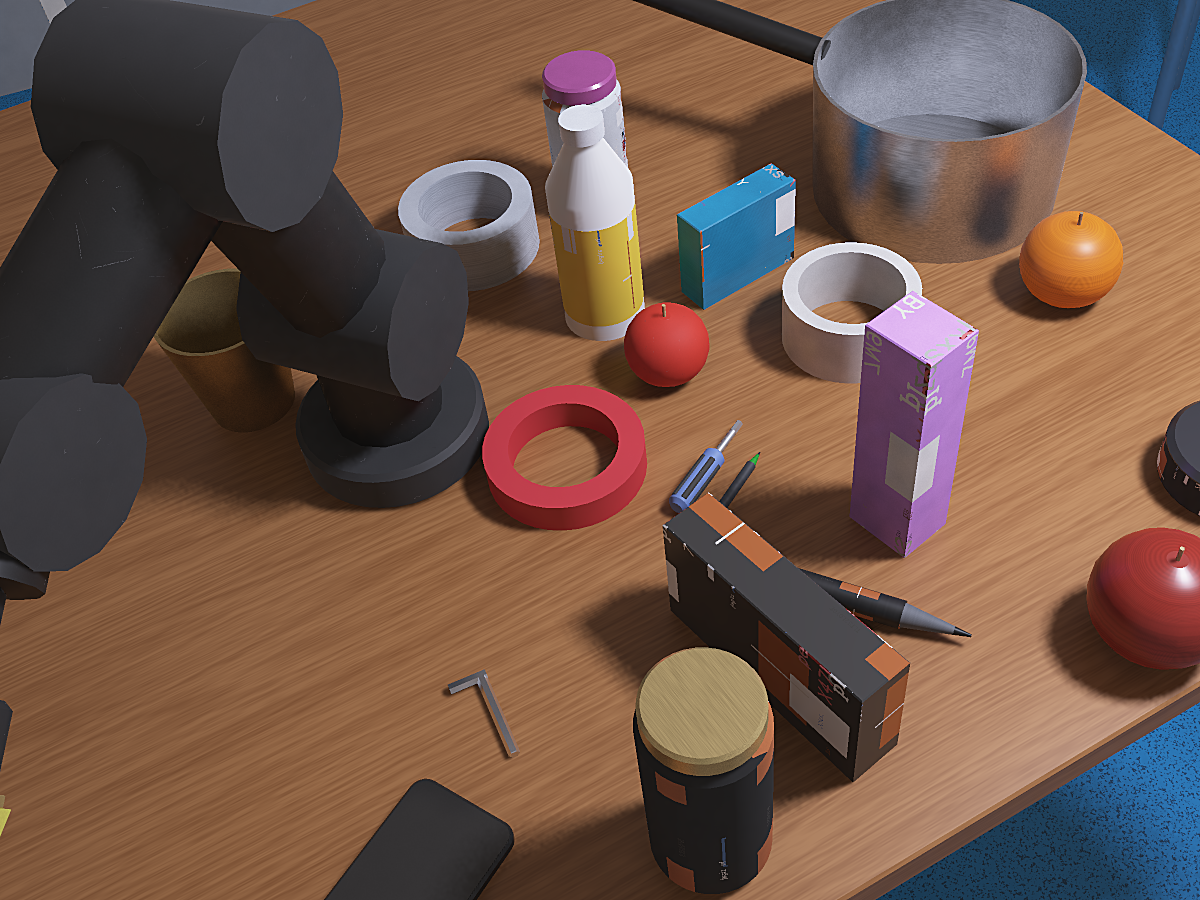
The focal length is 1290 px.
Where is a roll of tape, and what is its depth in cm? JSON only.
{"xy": [569, 499], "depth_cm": 84.6}
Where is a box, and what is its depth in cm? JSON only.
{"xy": [910, 420], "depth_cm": 73.1}
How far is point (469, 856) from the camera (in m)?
0.71
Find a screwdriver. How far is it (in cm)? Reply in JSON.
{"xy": [701, 473], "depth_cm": 86.0}
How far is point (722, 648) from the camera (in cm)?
77.3
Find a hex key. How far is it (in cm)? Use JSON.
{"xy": [492, 707], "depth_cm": 77.0}
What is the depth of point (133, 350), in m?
0.65
